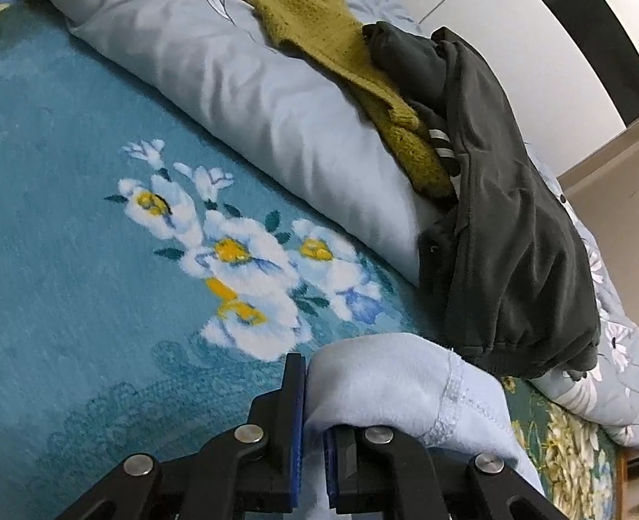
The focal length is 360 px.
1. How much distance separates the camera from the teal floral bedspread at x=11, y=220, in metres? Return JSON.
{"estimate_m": 0.156}
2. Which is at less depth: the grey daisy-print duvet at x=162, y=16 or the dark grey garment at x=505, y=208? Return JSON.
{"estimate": "grey daisy-print duvet"}
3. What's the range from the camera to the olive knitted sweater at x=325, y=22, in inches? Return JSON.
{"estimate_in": 15.5}
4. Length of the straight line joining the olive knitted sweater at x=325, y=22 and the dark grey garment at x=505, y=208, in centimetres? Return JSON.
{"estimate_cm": 32.3}
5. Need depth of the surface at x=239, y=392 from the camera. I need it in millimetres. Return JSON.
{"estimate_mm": 202}
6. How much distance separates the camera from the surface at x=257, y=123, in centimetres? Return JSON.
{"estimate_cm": 27.2}
